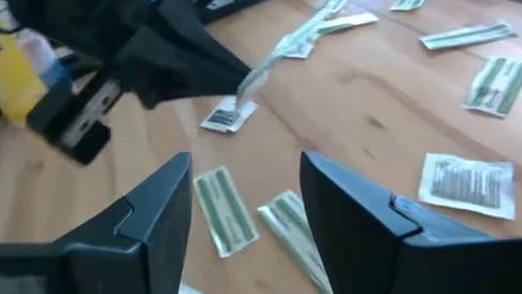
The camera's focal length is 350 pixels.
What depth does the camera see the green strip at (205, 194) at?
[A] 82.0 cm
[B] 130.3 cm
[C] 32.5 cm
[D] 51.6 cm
C
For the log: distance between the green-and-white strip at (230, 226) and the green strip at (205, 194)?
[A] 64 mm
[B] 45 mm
B
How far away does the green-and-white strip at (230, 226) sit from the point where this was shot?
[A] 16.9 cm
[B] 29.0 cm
B
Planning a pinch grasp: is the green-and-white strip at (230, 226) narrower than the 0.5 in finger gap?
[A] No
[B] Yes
A
